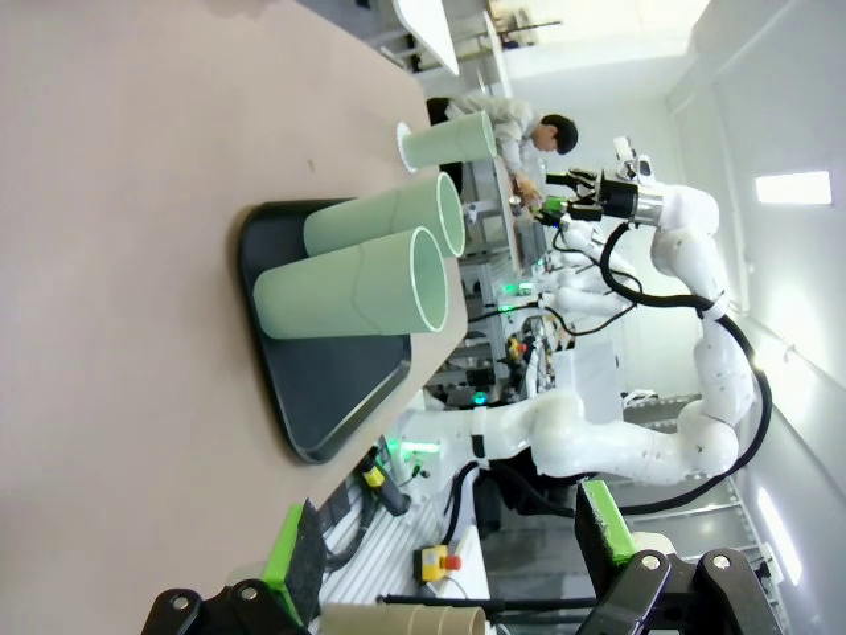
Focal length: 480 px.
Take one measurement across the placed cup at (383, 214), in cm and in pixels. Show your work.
True size ≈ 16.5 cm
Edge pixels: (309, 214), (461, 214)
Size in pixels = 461 − 309 = 152 px
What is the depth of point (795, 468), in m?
2.660
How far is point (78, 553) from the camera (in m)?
0.213
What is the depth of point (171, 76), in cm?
32.6
